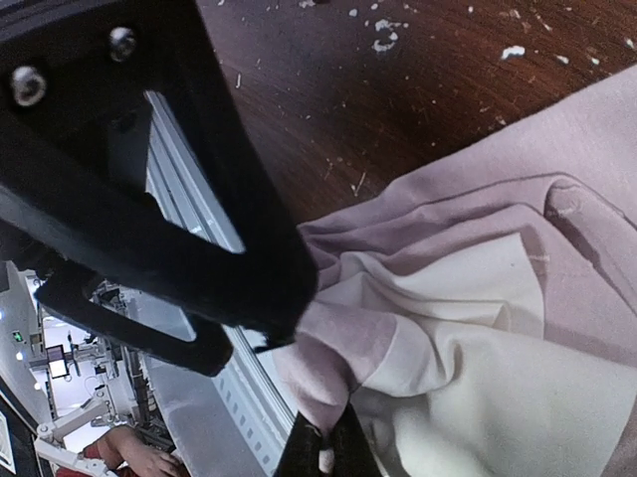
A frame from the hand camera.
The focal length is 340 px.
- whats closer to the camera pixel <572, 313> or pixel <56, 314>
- Pixel <572, 313>
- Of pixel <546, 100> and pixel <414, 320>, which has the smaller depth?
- Pixel <546, 100>
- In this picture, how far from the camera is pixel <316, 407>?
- 8 centimetres
